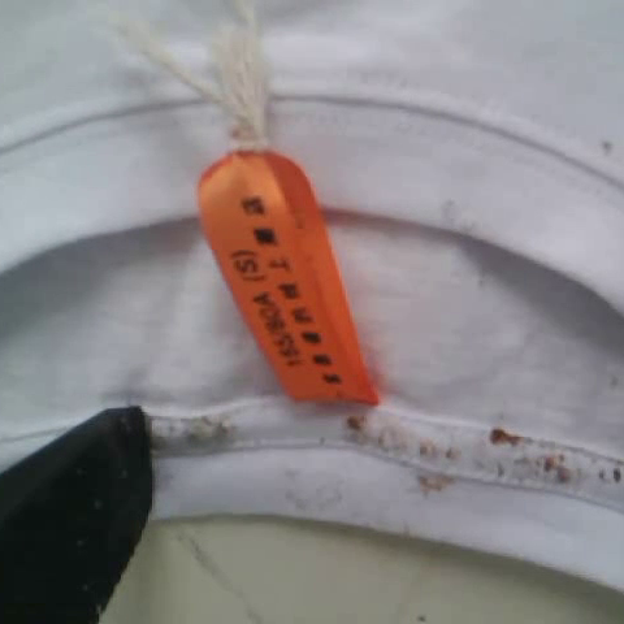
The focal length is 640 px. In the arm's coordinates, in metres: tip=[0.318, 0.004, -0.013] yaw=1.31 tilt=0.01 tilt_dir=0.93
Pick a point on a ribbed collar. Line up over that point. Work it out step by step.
Ribbed collar: at (529, 176)
Going straight down, the gripper lands at: (405, 449)
Gap right in the image ≈ 0.020 m
Gap up in the image ≈ 0.051 m
Image right, in the arm's axes = (cos(yaw), sin(yaw)) = (cos(1.31), sin(1.31)) = (0.258, 0.966)
Image up, in the arm's axes = (-sin(yaw), cos(yaw)) = (-0.966, 0.258)
Move = gap right × image right + gap up × image up = 0.020 × (0.258, 0.966) + 0.051 × (-0.966, 0.258) = (-0.044, 0.032) m
New position = tip + move = (0.318, 0.004) + (-0.044, 0.032) = (0.274, 0.036) m
Length of the move = √((-0.044)² + 0.032²) = 0.054 m
Already lined up (within 0.02 m)? 0.054 ≥ 0.02, so no
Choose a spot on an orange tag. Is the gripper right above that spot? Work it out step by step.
Orange tag: at (289, 278)
Going straight down, the gripper lands at: (405, 449)
Gap right in the image ≈ -0.019 m
Gap up in the image ≈ 0.039 m
Image right, in the arm's axes = (cos(yaw), sin(yaw)) = (cos(1.31), sin(1.31)) = (0.258, 0.966)
Image up, in the arm's axes = (-sin(yaw), cos(yaw)) = (-0.966, 0.258)
Move = gap right × image right + gap up × image up = -0.019 × (0.258, 0.966) + 0.039 × (-0.966, 0.258) = (-0.043, -0.008) m
New position = tip + move = (0.318, 0.004) + (-0.043, -0.008) = (0.275, -0.004) m
Length of the move = √((-0.043)² + (-0.008)²) = 0.044 m
Lined up (within 0.02 m)? 0.044 ≥ 0.02, so no
